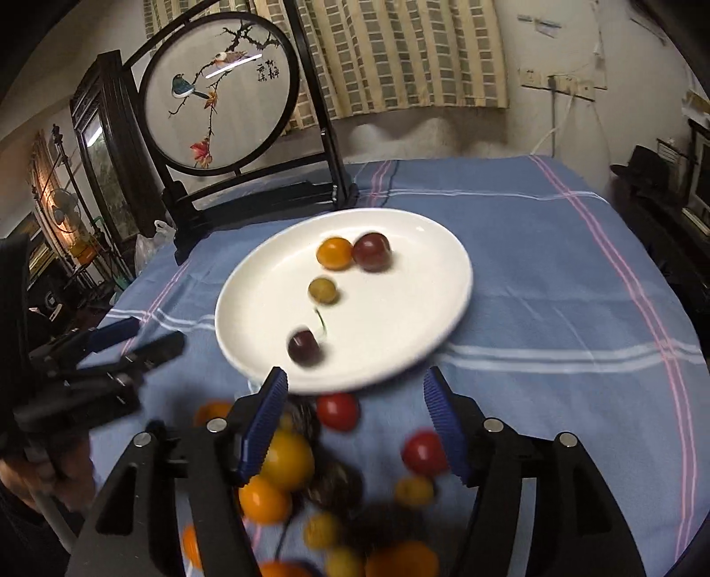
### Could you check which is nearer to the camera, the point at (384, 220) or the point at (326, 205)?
point at (384, 220)

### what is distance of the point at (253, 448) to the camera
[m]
0.070

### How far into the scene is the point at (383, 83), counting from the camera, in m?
0.690

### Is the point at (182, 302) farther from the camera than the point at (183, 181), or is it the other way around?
point at (183, 181)

